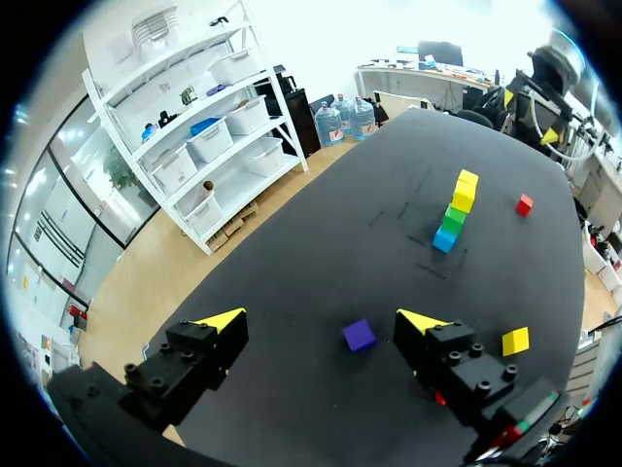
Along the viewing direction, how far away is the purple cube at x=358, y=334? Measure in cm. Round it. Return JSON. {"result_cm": 21}
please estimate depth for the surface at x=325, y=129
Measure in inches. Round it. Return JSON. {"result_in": 75}
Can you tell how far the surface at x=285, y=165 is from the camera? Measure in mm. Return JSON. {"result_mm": 1680}
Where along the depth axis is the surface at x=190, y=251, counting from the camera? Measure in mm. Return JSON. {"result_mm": 1557}
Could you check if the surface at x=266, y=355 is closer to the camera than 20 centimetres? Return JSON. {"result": false}
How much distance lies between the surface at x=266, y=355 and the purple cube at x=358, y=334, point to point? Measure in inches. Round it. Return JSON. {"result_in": 5}
